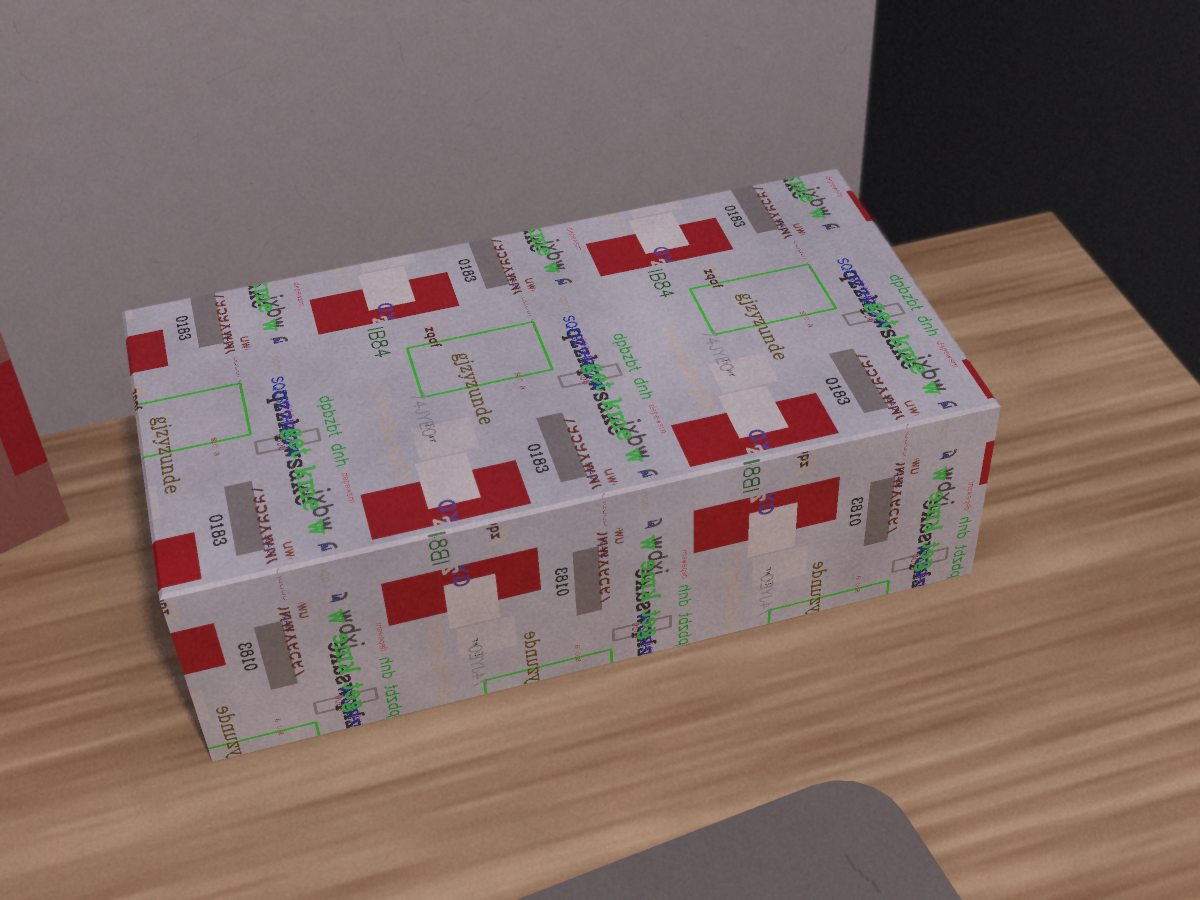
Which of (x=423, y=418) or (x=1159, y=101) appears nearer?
(x=423, y=418)

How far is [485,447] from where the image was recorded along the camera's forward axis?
1.195 feet

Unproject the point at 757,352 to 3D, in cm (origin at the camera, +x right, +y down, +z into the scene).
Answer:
(3.6, -2.2, 38.3)

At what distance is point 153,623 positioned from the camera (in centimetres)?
40.5

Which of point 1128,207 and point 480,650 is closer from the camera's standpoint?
point 480,650

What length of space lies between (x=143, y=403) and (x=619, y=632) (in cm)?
11.9

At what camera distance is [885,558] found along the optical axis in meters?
0.394

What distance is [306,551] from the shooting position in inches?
13.54

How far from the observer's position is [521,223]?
65.0cm

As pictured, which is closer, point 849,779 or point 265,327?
point 849,779

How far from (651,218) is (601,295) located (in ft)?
0.107

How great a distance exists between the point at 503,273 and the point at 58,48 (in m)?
0.225

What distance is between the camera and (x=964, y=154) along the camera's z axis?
6.823ft

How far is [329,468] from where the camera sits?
1.185 feet

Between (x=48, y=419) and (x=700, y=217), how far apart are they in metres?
0.328

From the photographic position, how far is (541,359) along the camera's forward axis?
1.261ft

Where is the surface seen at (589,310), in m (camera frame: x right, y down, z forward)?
(-0.002, -0.033, 0.396)
